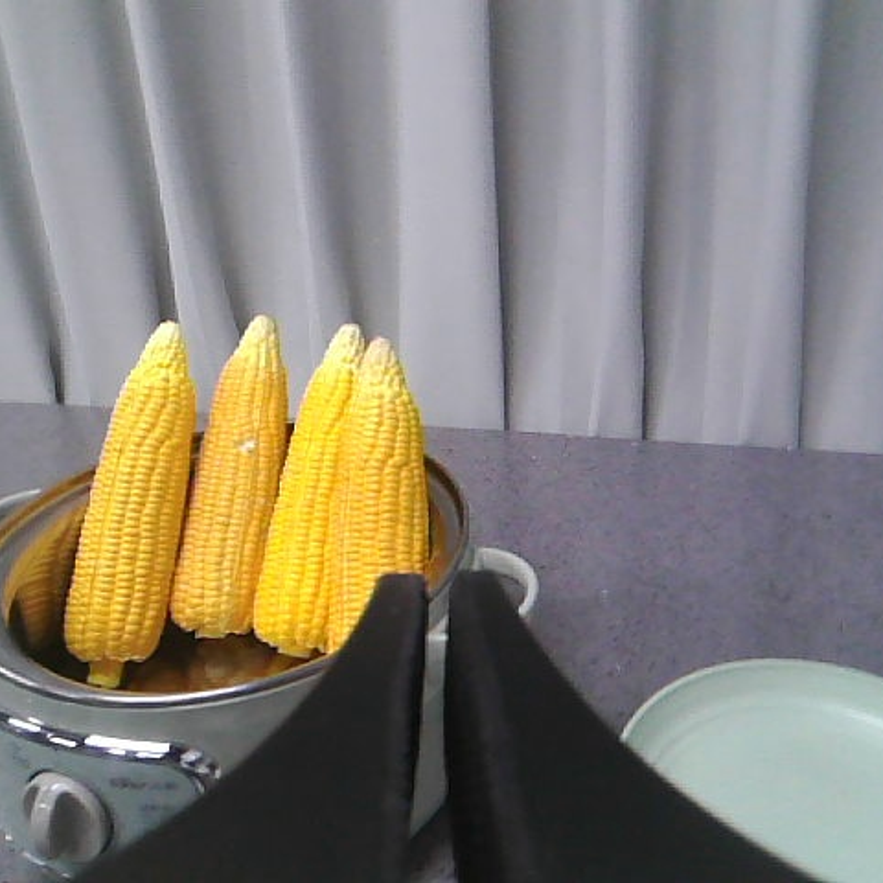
When the gripper slides sideways to push the corn, which side of the gripper leads, right or left, from the camera's view?
(A) left
(B) right
Answer: A
Seen from the wrist camera, should the robot steer its gripper left or right to approach the corn?
(A) left
(B) right
Answer: A
